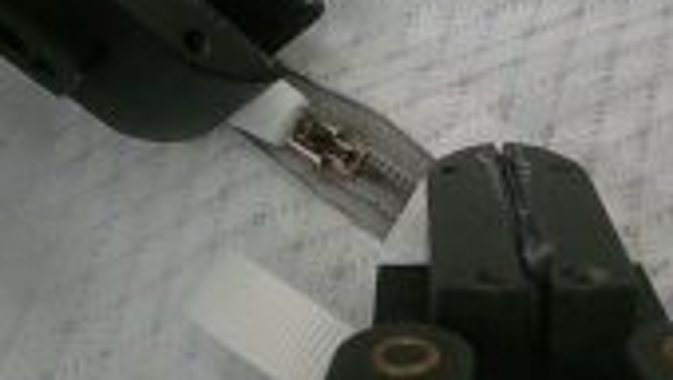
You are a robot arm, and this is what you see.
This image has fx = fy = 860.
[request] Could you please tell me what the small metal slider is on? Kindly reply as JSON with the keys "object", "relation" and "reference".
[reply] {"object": "small metal slider", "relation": "on", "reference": "grey zipper strip"}
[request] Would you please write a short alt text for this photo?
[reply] Black grippers holding a short grey zipper
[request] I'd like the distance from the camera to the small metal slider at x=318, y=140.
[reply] 0.128 m.
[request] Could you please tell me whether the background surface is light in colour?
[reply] Yes, the background surface is light in colour.
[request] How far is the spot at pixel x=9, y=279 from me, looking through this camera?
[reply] 0.141 m.
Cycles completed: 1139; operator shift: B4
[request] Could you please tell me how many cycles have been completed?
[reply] 1139 cycles
